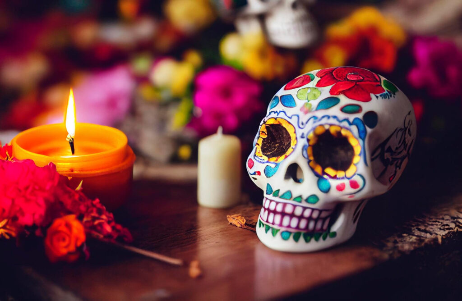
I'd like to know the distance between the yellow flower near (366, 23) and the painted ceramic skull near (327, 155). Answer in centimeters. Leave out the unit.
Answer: 21.3
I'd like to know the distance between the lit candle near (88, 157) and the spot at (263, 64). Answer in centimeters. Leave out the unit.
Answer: 18.6
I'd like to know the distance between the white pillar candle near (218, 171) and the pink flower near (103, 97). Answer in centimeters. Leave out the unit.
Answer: 18.4
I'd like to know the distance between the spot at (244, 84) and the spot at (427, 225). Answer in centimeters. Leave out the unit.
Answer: 17.4
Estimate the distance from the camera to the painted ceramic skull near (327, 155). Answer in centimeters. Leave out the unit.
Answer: 48.9
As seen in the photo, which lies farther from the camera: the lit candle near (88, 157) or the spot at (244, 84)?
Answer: spot at (244, 84)
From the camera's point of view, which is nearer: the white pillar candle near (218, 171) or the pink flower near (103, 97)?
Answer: white pillar candle
